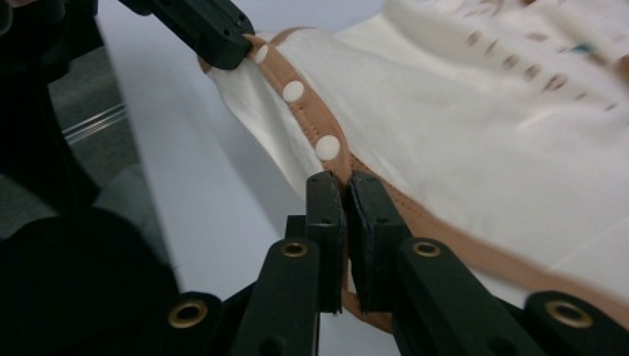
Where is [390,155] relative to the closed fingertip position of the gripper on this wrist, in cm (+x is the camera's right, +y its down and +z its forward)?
(3.8, -2.0, 8.2)

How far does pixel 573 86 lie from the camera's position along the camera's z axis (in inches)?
7.91

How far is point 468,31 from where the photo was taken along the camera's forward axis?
23.7 cm

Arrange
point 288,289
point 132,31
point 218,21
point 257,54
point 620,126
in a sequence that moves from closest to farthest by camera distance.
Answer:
1. point 288,289
2. point 218,21
3. point 257,54
4. point 620,126
5. point 132,31

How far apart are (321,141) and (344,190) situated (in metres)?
0.028

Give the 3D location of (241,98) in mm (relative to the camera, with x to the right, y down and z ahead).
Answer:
(-39, -42, 173)

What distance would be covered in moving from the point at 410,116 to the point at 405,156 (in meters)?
0.033

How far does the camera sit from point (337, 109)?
20.2 centimetres

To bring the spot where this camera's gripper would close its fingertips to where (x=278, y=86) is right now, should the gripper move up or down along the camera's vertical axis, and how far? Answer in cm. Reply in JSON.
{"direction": "up", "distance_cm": 4.9}

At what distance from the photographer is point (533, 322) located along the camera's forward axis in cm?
5.4

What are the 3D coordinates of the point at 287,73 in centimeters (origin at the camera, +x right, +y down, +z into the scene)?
(-1.3, -4.9, 15.3)

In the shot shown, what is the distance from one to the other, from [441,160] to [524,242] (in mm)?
60

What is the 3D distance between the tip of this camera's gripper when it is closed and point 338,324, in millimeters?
73

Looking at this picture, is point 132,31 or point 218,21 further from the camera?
point 132,31

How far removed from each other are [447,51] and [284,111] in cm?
16.0

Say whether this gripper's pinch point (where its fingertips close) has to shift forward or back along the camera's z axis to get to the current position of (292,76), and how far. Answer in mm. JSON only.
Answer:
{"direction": "forward", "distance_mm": 39}

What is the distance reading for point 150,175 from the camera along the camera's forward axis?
8.55 inches

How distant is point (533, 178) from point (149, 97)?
10.97 inches

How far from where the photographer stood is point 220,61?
146 mm

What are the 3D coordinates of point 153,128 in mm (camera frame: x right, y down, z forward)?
(-121, -37, 241)

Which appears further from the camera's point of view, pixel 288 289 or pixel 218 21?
pixel 218 21

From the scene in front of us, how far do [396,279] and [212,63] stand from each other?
129mm

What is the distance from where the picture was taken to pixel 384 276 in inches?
2.94

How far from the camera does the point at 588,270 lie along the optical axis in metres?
0.150

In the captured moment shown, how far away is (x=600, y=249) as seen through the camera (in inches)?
6.10

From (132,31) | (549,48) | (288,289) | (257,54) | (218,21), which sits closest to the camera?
(288,289)

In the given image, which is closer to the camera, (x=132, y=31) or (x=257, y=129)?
(x=257, y=129)
